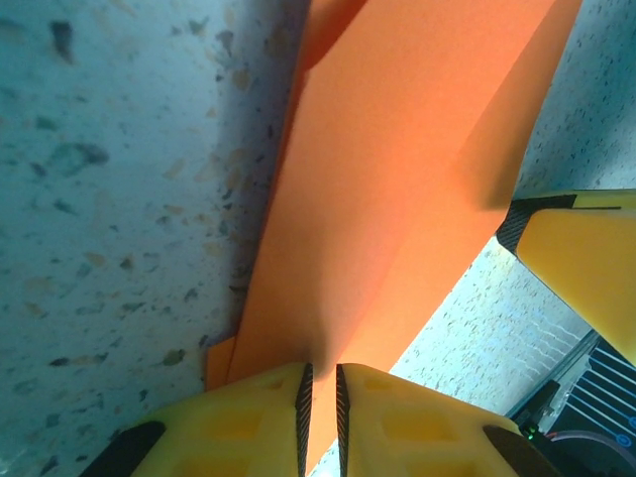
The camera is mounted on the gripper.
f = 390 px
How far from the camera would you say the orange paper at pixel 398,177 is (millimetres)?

The orange paper at pixel 398,177 sits 79 mm from the camera.

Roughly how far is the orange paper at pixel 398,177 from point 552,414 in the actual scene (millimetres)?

The Euclidean distance from the orange paper at pixel 398,177 to point 552,414 measures 591 mm.

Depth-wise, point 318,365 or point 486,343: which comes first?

Of point 318,365 and point 486,343, the camera is closer to point 318,365.

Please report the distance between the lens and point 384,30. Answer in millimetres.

The distance between the camera and point 384,30 comes out to 59 mm.

